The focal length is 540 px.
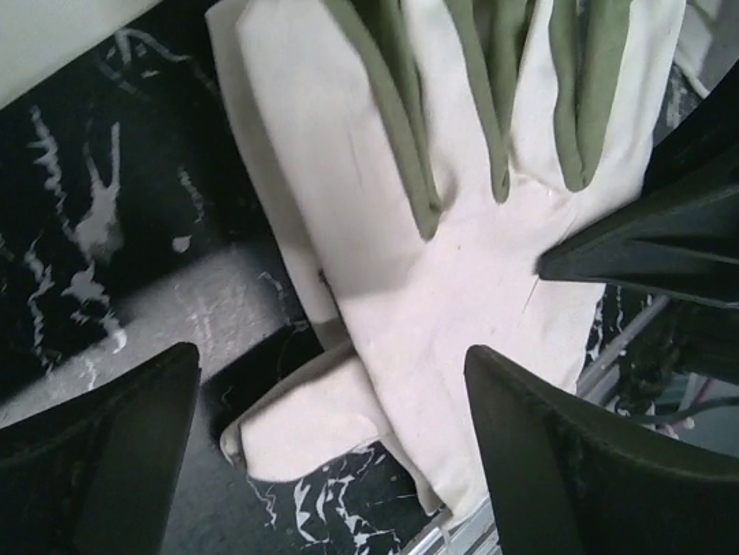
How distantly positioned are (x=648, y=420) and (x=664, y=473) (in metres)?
0.462

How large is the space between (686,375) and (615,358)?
0.158 meters

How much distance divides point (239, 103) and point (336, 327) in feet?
0.281

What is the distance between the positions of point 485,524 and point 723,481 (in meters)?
0.306

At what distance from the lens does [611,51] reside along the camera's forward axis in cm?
17.9

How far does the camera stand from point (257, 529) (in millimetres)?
206

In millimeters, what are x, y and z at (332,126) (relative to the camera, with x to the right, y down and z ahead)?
(-10, -40, 142)

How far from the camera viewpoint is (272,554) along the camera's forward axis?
0.214m

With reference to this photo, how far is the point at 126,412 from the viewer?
97 millimetres

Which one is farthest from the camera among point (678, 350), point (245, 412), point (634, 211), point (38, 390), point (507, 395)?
point (678, 350)

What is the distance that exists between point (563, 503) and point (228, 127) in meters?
0.138

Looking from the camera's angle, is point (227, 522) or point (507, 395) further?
point (227, 522)

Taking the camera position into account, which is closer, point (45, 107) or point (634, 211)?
point (45, 107)

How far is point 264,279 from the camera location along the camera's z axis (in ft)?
0.614

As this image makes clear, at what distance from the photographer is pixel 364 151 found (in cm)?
14.8

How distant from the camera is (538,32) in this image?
173 mm

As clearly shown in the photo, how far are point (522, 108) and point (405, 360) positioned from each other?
0.314 feet

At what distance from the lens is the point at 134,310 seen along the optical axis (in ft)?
0.517

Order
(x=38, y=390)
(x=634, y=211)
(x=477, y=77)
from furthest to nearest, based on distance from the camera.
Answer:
(x=634, y=211), (x=477, y=77), (x=38, y=390)

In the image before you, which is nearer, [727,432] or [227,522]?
[227,522]

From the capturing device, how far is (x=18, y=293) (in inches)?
5.33

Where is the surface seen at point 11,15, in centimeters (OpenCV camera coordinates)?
(-8.3, -6.0, 11.8)

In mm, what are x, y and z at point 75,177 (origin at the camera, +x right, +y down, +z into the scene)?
(-80, -27, 140)
